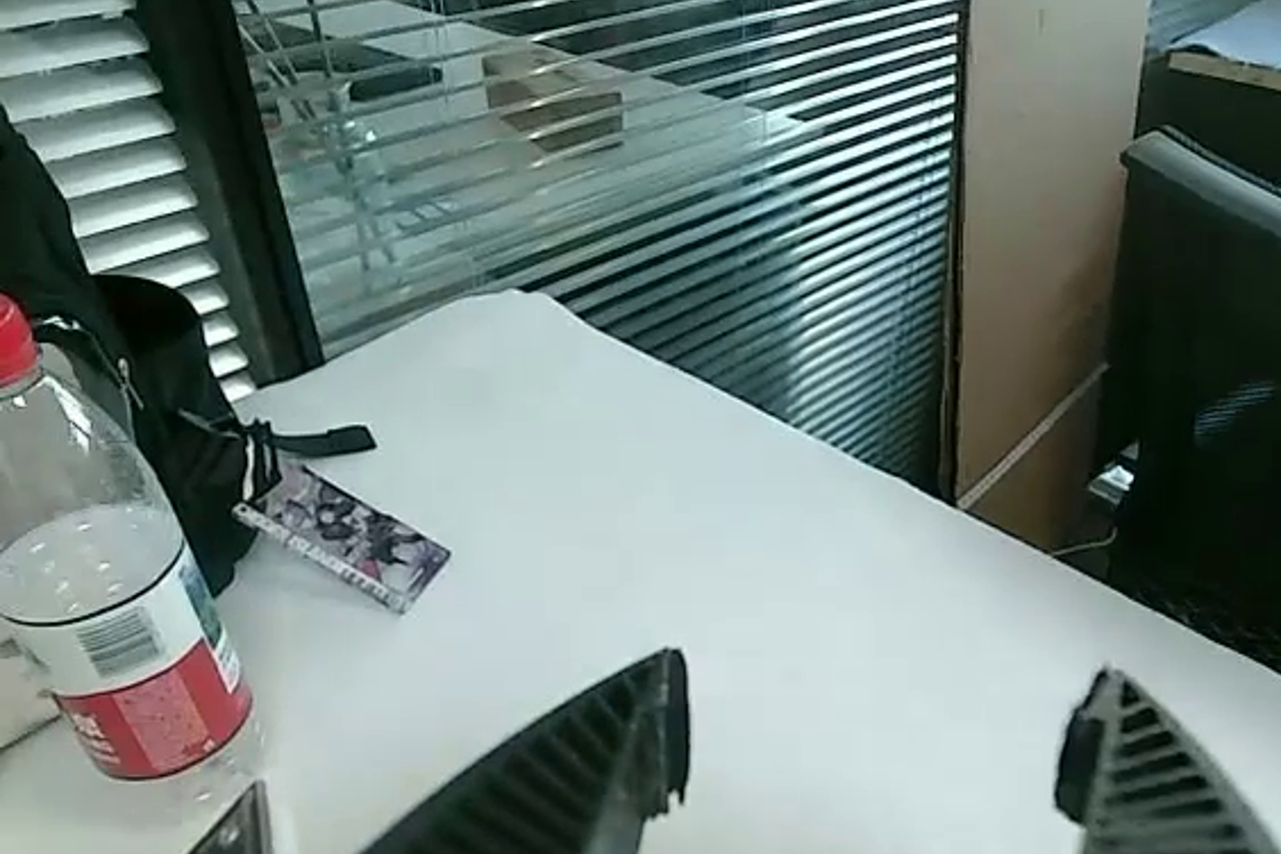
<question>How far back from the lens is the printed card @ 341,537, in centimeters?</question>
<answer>53.0 centimeters</answer>
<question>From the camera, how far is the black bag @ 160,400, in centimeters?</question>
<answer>45.9 centimeters</answer>
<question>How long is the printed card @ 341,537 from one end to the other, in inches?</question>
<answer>3.7 inches</answer>
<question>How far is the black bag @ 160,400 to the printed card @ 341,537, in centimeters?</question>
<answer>10.8 centimeters</answer>
